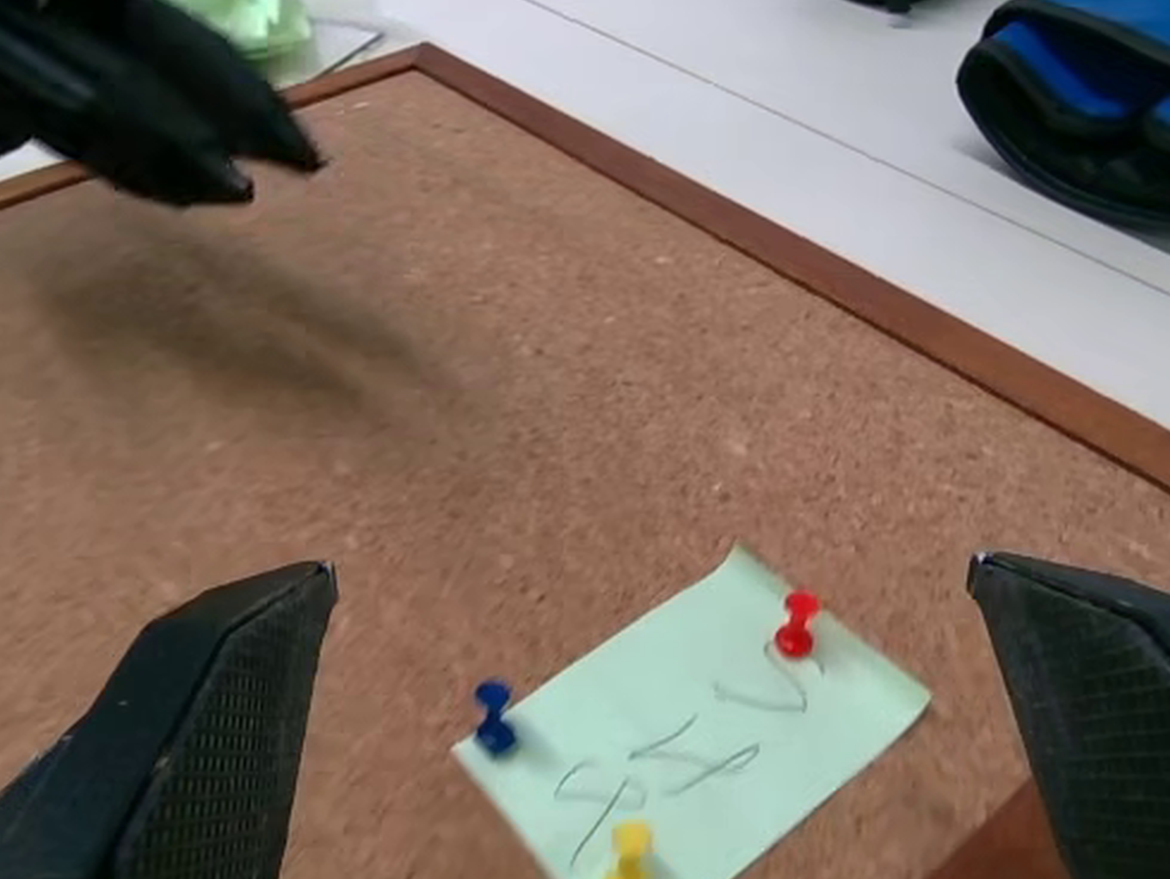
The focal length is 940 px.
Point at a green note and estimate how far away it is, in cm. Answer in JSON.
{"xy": [693, 755], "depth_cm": 17.0}
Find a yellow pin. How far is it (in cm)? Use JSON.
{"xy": [633, 865], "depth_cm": 15.0}
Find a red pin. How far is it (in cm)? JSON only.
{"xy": [801, 624], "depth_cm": 17.8}
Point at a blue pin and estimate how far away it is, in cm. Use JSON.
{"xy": [495, 715], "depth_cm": 16.7}
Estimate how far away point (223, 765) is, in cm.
7.3
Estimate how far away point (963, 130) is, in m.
0.36
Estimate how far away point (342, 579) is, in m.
0.20
